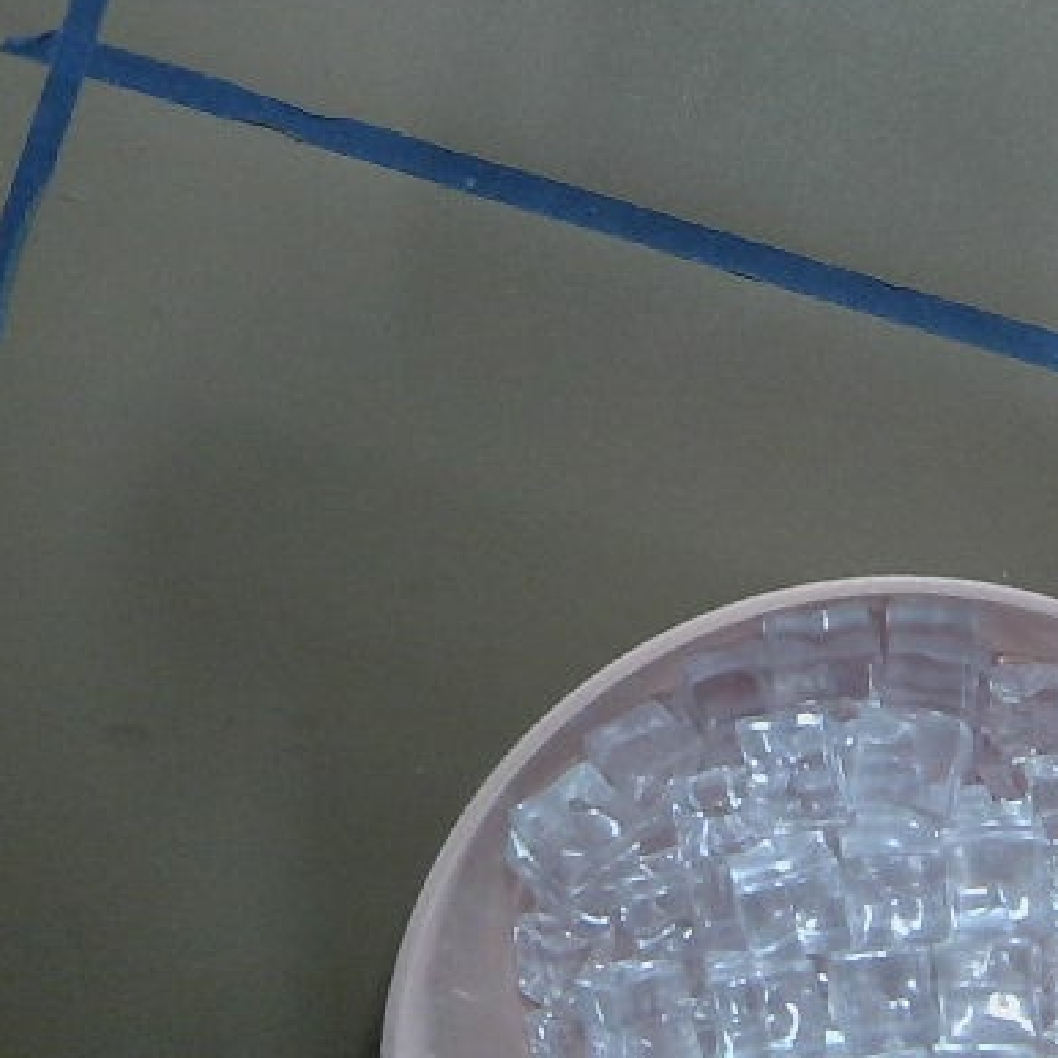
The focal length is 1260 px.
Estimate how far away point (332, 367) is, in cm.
34.5
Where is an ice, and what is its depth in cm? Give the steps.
Location: (881, 988)
Edges: (829, 1004), (935, 995)
Apparent size = sqrt((935 - 829)**2 + (1004 - 995)**2) = 106 px
Physical size ~ 2.4 cm
Depth = focal length * physical size / apparent size = 1260 * 2.4 / 106 = 28.5 cm
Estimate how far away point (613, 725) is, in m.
0.304
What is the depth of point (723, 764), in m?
0.293
